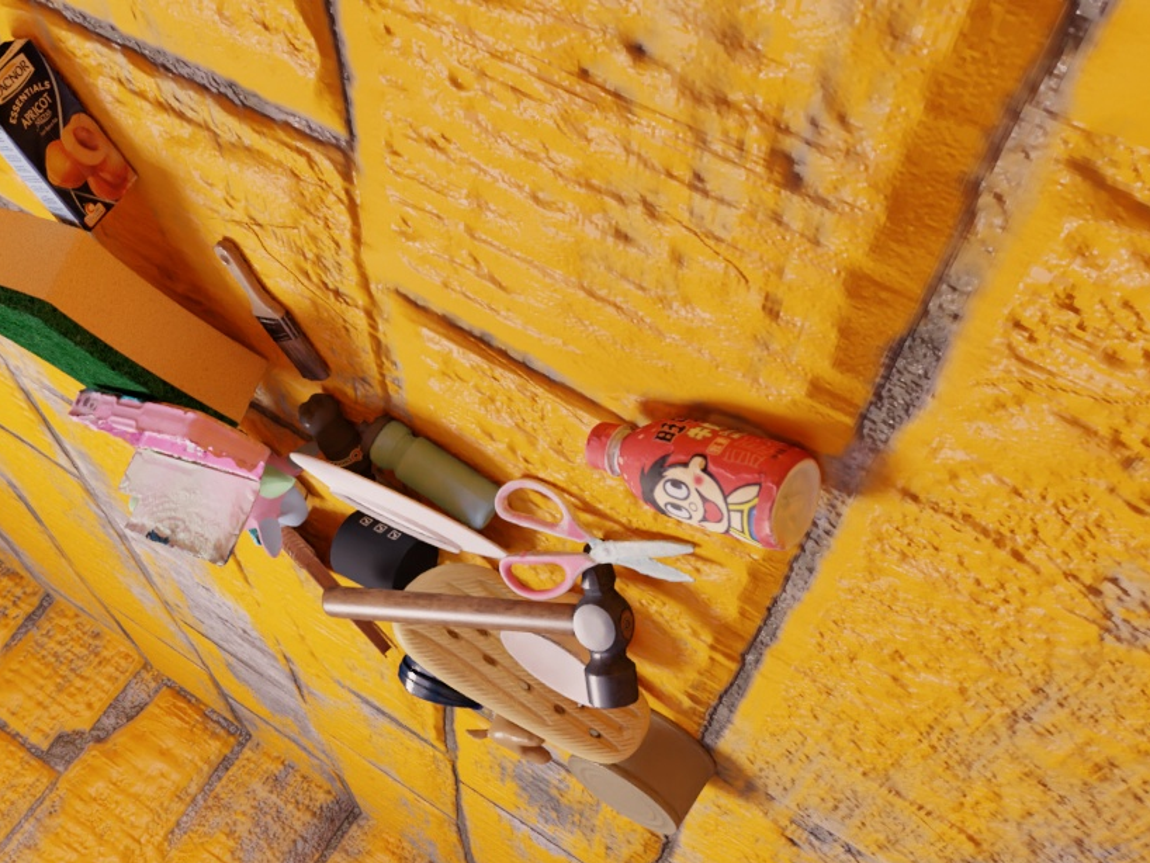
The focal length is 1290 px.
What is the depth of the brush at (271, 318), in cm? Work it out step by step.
Opposite edges: (216, 243), (323, 380)
Real size parallel to the image plane ≈ 13.7 cm
Size in the image = √((323 - 216)² + (380 - 243)²) = 174 px
Distance = focal length · real size / size in the image = 1290 · 13.7 / 174 = 101.6 cm
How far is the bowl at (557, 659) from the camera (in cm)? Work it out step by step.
Opposite edges: (511, 656), (614, 618)
Real size parallel to the image plane ≈ 9.5 cm
Size in the image = √((614 - 511)² + (656 - 618)²) = 110 px
Distance = focal length · real size / size in the image = 1290 · 9.5 / 110 = 111.4 cm
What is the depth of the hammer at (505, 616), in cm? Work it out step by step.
Opposite edges: (328, 615), (618, 592)
Real size parallel to the image plane ≈ 24.4 cm
Size in the image = √((618 - 328)² + (615 - 592)²) = 291 px
Distance = focal length · real size / size in the image = 1290 · 24.4 / 291 = 108.2 cm
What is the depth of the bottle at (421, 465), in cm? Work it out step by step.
Opposite edges: (362, 428), (494, 514)
Real size parallel to the image plane ≈ 12.7 cm
Size in the image = √((494 - 362)² + (514 - 428)²) = 158 px
Distance = focal length · real size / size in the image = 1290 · 12.7 / 158 = 103.7 cm
